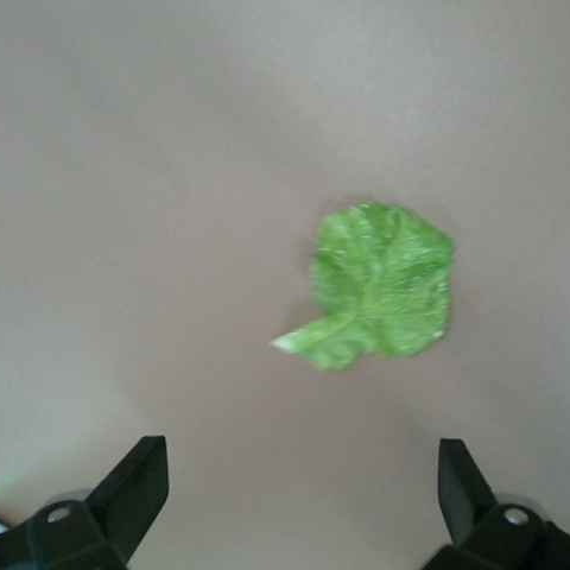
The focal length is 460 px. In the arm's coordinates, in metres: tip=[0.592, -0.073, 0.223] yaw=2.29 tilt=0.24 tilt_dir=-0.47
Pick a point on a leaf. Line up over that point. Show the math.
Leaf: at (377, 285)
Going straight down, the gripper lands at: (378, 319)
Error right in the image ≈ 0.000 m
Error up in the image ≈ 0.028 m
Image right, in the arm's axes = (cos(yaw), sin(yaw)) = (cos(2.29), sin(2.29)) = (-0.659, 0.752)
Image up, in the arm's axes = (-sin(yaw), cos(yaw)) = (-0.752, -0.659)
Move = error right · image right + error up · image up = 0.000 · (-0.659, 0.752) + 0.028 · (-0.752, -0.659) = (-0.021, -0.018) m
Target = tip + move = (0.592, -0.073) + (-0.021, -0.018) = (0.571, -0.091) m
Length of the move = √((-0.021)² + (-0.018)²) = 0.028 m
Lined up before the move (within 0.02 m)? 0.028 ≥ 0.02, so no
